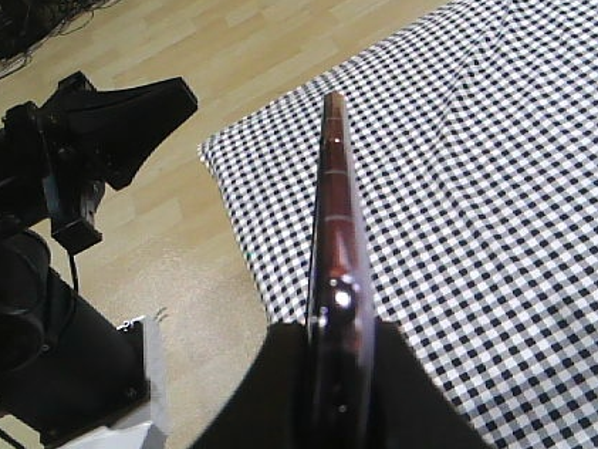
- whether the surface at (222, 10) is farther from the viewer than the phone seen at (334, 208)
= yep
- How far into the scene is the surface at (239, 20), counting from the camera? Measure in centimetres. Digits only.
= 263.6
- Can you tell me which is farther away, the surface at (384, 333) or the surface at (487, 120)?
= surface at (487, 120)
